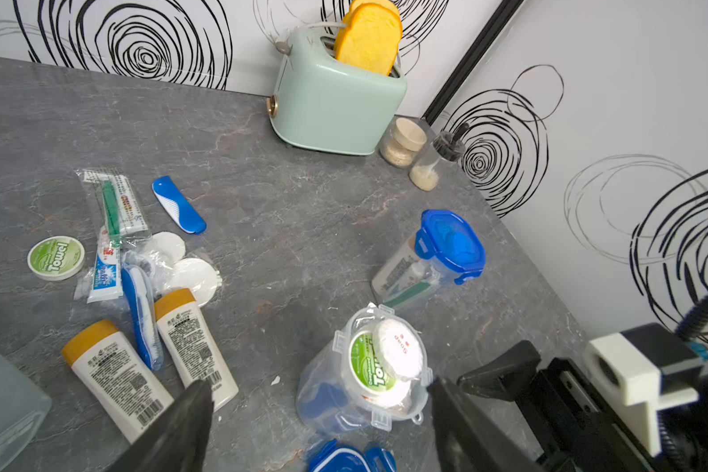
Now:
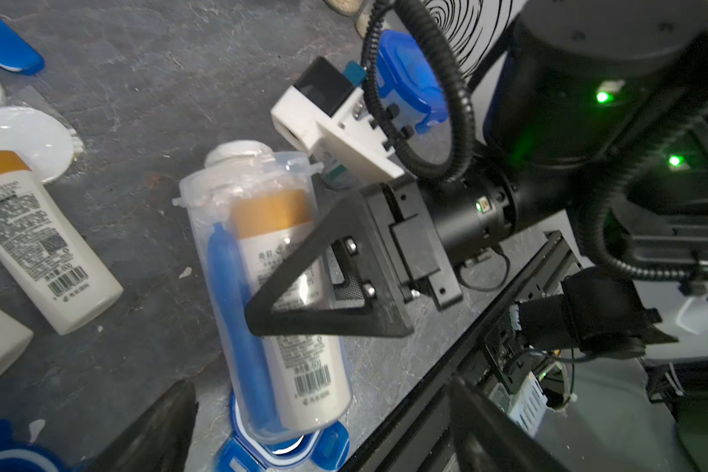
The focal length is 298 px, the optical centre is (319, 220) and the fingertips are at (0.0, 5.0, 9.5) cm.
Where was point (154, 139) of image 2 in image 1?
[262, 275]
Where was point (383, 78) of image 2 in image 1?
[426, 246]
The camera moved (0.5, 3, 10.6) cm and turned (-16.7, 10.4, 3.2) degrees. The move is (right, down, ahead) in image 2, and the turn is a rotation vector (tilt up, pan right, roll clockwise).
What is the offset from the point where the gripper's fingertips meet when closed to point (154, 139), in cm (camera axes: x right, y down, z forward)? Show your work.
Match in image 1: (262, 275)
Lens distortion: small, but non-square pixels can throw off triangulation
Depth by eye ≈ 27.2 cm
Right of the camera ≈ -15.0 cm
Down from the camera ≈ -7.0 cm
From the fingertips = (right, down, depth) - fingertips = (-15.0, -7.0, 27.2) - (0.0, 5.0, 9.5) = (-15.0, -12.0, 17.7) cm
Would closing now pinch that exact spot? no
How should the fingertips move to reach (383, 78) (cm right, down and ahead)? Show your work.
Match in image 1: (426, 246)
Lens distortion: small, but non-square pixels can throw off triangulation
Depth by eye ≈ 24.5 cm
Right of the camera ≈ 5.3 cm
Down from the camera ≈ -11.0 cm
From the fingertips = (right, down, depth) - fingertips = (5.3, -11.0, 24.5) - (0.0, 5.0, 9.5) = (5.3, -16.0, 15.0) cm
Would closing now pinch that exact spot? no
